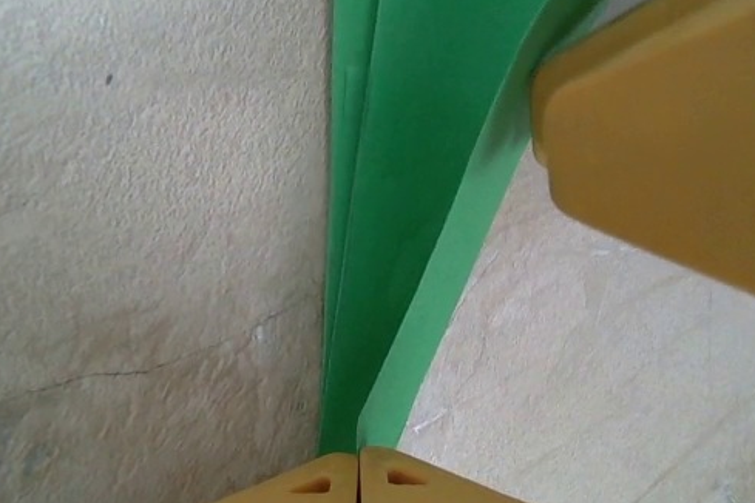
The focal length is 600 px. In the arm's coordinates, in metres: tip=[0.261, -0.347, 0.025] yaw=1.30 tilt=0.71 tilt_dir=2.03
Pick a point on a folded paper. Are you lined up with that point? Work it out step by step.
Folded paper: pixel (419, 122)
Spot straight below the gripper: (330, 461)
Gap right in the image ≈ 0.011 m
Gap up in the image ≈ 0.057 m
Image right, in the arm's axes = (cos(yaw), sin(yaw)) = (cos(1.30), sin(1.30)) = (0.267, 0.964)
Image up, in the arm's axes = (-sin(yaw), cos(yaw)) = (-0.964, 0.267)
Move = gap right × image right + gap up × image up = 0.011 × (0.267, 0.964) + 0.057 × (-0.964, 0.267) = (-0.052, 0.026) m
New position = tip + move = (0.261, -0.347) + (-0.052, 0.026) = (0.209, -0.321) m
Length of the move = √((-0.052)² + 0.026²) = 0.058 m
Lined up (within 0.02 m)? 0.058 ≥ 0.02, so no
